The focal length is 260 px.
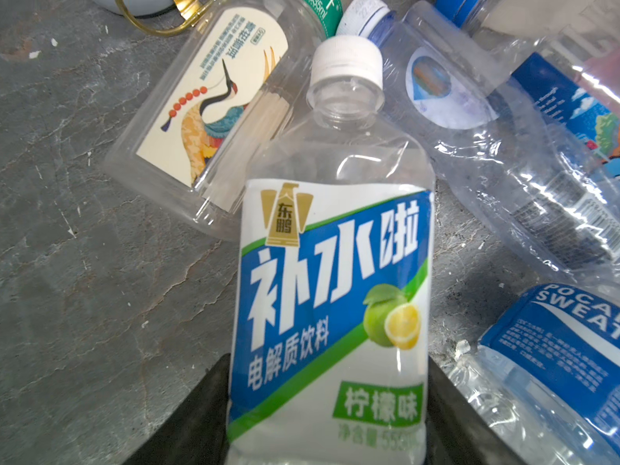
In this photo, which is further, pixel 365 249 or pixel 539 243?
pixel 539 243

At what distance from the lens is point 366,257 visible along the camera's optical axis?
2.59 inches

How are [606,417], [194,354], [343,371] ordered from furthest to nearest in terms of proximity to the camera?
1. [194,354]
2. [606,417]
3. [343,371]

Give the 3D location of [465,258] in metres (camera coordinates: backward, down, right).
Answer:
(-0.162, 0.015, 0.099)

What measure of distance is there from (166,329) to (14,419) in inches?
3.57

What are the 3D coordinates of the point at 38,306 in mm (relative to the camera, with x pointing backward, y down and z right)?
(-164, 40, -157)

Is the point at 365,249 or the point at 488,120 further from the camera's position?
the point at 488,120

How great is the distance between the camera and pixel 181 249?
16.5 centimetres

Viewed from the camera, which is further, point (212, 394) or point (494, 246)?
point (494, 246)

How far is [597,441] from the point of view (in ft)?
0.317

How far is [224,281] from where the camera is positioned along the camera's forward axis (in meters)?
0.163

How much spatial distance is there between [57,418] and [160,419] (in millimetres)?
56

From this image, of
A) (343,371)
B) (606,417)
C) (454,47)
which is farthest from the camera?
(454,47)

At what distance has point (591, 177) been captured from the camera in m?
0.112

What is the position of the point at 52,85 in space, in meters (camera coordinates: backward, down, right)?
(-0.173, -0.088, -0.164)

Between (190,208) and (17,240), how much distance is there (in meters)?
0.140

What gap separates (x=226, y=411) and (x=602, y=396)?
0.136 m

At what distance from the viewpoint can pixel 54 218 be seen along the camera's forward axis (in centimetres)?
16.8

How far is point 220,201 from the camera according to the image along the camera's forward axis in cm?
10.9

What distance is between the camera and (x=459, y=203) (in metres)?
0.164

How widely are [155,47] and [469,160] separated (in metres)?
0.203

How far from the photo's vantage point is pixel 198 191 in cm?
10.6

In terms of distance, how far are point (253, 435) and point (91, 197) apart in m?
0.171
